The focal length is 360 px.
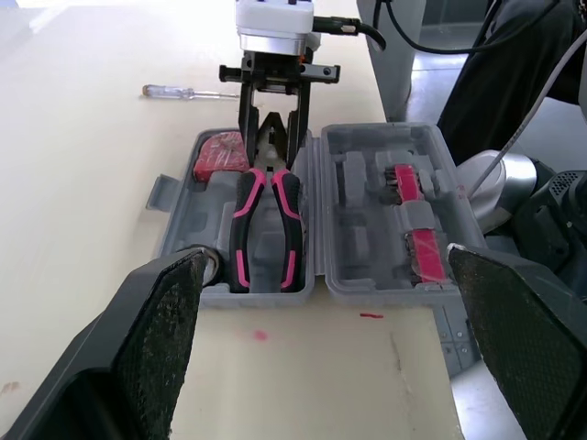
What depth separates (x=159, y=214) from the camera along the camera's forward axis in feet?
1.082

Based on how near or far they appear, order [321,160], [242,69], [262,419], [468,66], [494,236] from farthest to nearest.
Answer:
[468,66]
[494,236]
[321,160]
[242,69]
[262,419]

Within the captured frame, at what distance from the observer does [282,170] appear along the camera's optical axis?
30.1 centimetres

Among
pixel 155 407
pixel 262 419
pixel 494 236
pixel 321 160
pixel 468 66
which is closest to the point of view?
pixel 155 407

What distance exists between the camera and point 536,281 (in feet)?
0.236

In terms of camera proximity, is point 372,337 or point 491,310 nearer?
point 491,310

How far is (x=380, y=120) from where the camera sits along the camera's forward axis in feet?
1.330

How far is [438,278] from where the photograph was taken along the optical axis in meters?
0.256

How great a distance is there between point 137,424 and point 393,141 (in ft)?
1.145

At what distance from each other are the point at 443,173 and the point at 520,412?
28.0 centimetres

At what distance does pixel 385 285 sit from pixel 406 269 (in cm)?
2.2

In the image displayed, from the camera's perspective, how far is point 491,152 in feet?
1.413

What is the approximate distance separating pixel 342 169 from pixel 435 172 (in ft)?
0.276

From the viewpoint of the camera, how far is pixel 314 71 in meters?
0.270

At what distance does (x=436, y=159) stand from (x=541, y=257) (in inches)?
5.47

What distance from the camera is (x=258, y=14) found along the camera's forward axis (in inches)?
8.07

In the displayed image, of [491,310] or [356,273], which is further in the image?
[356,273]

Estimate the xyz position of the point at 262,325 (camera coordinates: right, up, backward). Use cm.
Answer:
(-2.3, -7.2, -25.3)

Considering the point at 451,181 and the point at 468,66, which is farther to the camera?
the point at 468,66

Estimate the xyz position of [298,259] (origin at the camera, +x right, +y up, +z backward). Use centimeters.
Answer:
(0.2, -2.8, -27.2)

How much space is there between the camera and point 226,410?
0.221 meters

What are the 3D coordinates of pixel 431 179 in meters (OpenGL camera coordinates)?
(0.123, 0.039, -0.329)

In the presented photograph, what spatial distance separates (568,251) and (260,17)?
0.316 metres
